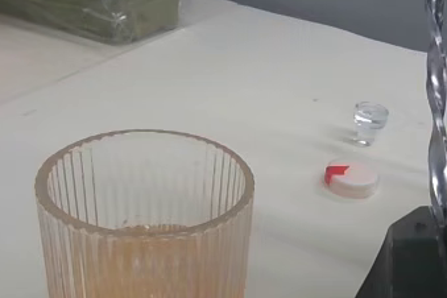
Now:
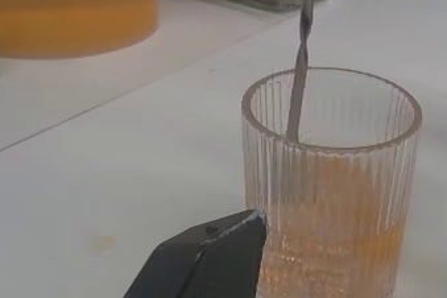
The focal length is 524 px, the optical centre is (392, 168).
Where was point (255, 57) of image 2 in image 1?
[84, 96]
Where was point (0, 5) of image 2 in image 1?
out of view
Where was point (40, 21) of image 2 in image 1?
out of view
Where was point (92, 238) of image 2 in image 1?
out of view
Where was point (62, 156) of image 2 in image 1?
out of view
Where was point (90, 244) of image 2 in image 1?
out of view
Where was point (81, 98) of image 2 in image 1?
out of view
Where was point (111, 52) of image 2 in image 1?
out of view
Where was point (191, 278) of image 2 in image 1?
on the gripper
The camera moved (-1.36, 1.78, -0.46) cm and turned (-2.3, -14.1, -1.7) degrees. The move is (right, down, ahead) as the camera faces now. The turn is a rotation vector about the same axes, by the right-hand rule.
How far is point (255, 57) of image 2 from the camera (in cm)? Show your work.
Same point in image 1: (84, 96)
Lens distortion: small
Corrected for the turn = (84, 96) rotated by (2.3, 14.1, 1.7) degrees = (239, 76)
Parallax in y = 76 - 57 = 19 px
Pixels from centre = 76 - 168 = -92 px
Depth = (focal length * move down - pixels from centre * move ahead) / parallax = (524 * 1.78 - (-92) * (-0.46)) / 19 = (932.72 - 42.32) / 19 = 890.4 / 19 = 46.9 cm
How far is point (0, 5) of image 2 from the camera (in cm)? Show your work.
Same point in image 1: out of view, so can't triangulate
Depth by eye: about 37.0 cm
